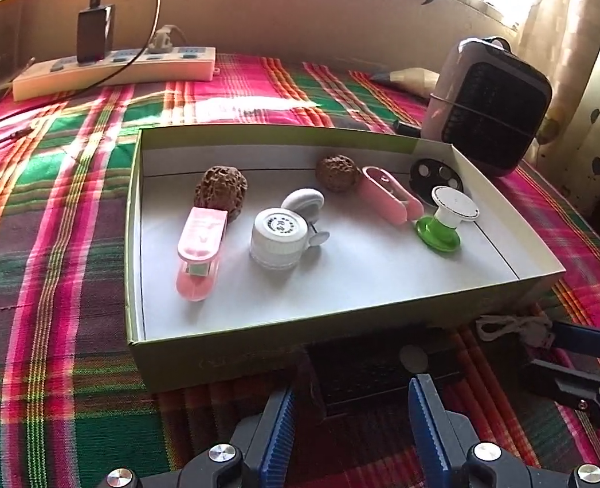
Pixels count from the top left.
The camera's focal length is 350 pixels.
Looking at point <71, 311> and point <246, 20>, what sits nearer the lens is point <71, 311>.
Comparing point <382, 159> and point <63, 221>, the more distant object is point <382, 159>.
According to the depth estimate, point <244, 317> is 0.151 m from the camera.
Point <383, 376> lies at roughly 0.120 m from the camera.
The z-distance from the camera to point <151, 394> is 0.118 m.
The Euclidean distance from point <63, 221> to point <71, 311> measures 0.069 m.
